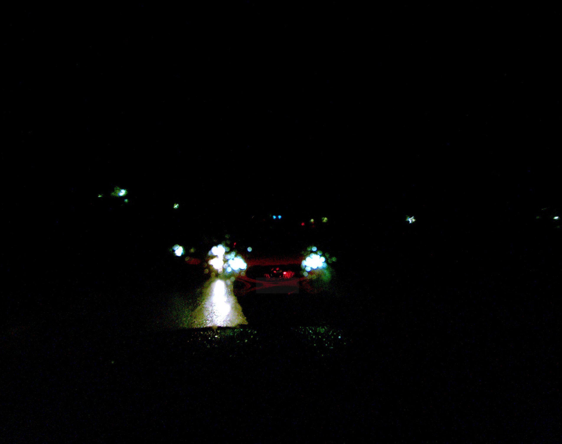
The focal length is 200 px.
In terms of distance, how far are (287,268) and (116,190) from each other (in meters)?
75.6

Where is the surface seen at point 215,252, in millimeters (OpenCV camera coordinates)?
(-2003, 840, 5929)

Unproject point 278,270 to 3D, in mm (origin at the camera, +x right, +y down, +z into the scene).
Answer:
(-64, 775, 3295)

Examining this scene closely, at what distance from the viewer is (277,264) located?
137 inches

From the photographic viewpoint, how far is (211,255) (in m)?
5.87

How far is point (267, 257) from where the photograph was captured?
3.72 m

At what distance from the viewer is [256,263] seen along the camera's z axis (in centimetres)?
352

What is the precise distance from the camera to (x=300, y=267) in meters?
3.40

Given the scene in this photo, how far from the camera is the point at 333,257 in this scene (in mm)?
8950

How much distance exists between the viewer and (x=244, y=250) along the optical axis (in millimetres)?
4364

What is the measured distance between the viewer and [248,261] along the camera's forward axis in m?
3.69

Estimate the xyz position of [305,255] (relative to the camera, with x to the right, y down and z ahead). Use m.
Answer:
(0.46, 0.63, 3.95)

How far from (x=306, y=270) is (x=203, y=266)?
3.59 meters

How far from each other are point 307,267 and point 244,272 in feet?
3.57

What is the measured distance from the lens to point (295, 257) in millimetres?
3770
